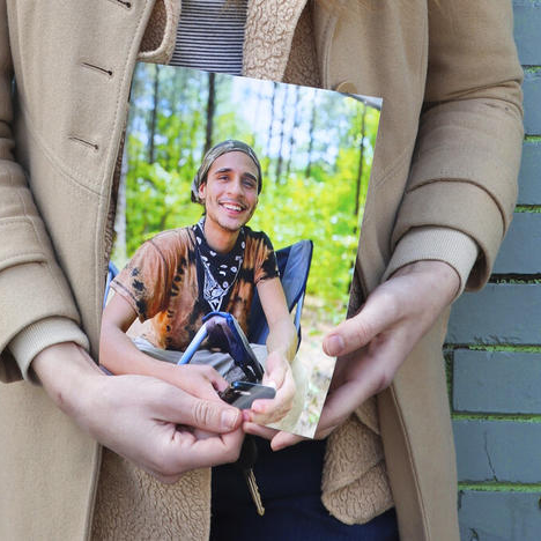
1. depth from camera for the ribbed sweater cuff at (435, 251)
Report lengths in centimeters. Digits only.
101.7
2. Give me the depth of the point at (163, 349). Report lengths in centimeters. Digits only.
92.0
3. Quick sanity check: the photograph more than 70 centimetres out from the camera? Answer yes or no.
yes
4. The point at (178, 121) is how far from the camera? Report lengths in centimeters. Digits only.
90.7
